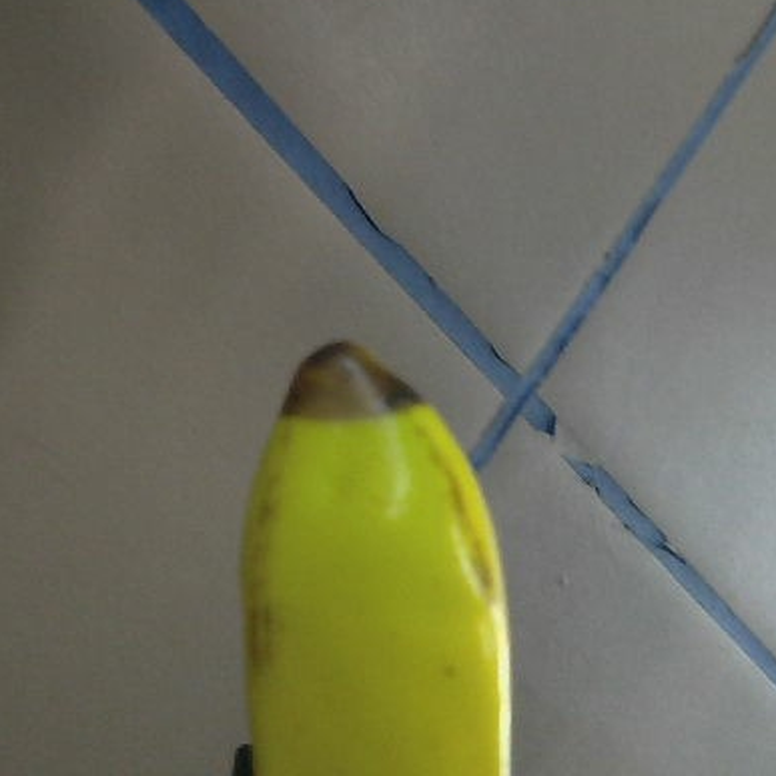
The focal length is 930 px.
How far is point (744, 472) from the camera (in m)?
0.440
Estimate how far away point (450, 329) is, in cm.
32.9
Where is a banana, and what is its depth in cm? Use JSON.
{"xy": [373, 594], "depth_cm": 13.1}
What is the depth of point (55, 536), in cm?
27.1
